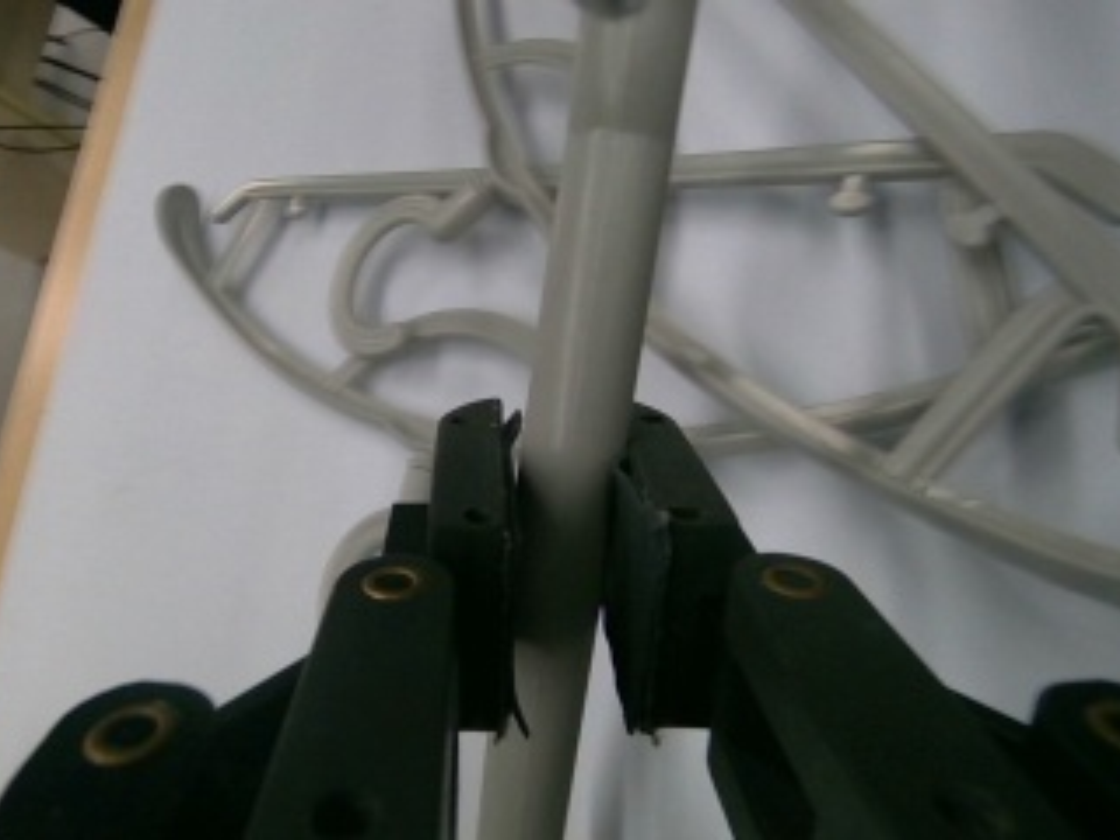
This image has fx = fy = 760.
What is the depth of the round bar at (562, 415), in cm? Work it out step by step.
Actual span ≈ 1.2 cm
Edge pixels: (527, 411), (627, 425)
Apparent span = √((627 − 527)² + (425 − 411)²) = 101 px
Depth = focal length × actual span ÷ apparent span = 760 × 1.2 ÷ 101 = 9.0 cm
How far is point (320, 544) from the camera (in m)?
0.291
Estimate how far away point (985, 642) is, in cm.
16.7
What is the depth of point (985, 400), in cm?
15.6
